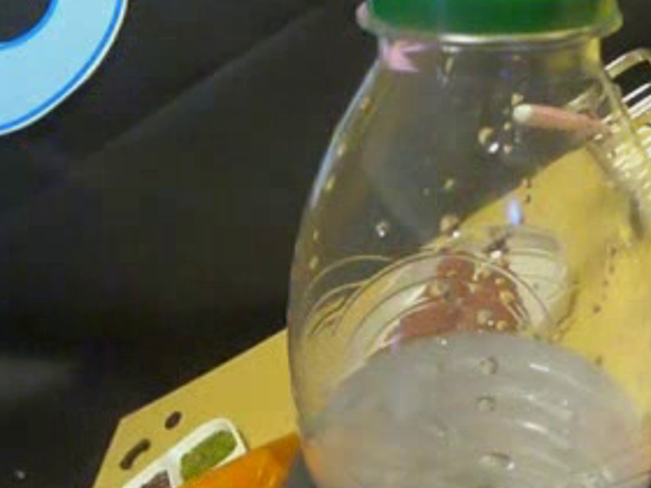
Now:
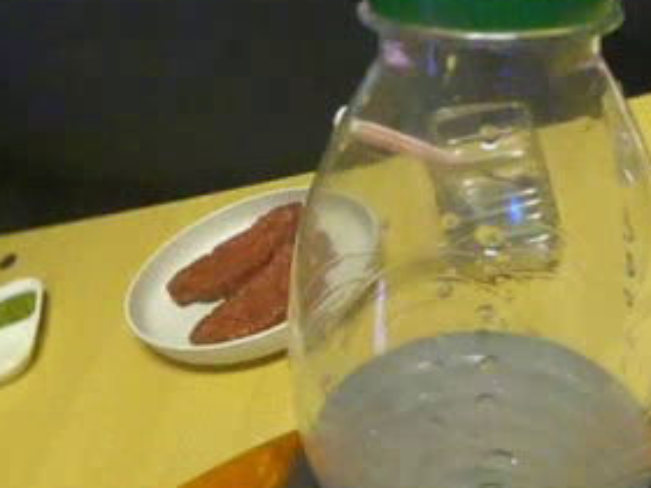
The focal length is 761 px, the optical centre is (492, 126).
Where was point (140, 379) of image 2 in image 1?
hidden
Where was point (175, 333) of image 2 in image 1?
hidden
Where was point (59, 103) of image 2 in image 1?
[182, 241]
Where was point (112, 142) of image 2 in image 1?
[251, 263]
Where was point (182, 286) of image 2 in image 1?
hidden
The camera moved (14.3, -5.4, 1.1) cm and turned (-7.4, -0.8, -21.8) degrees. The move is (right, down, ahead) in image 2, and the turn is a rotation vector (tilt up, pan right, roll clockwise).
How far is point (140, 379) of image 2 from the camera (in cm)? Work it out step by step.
Match in image 1: hidden, so can't triangulate
Depth ≈ 47.7 cm
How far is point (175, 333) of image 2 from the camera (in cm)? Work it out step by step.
Match in image 1: hidden, so can't triangulate
Depth ≈ 50.4 cm
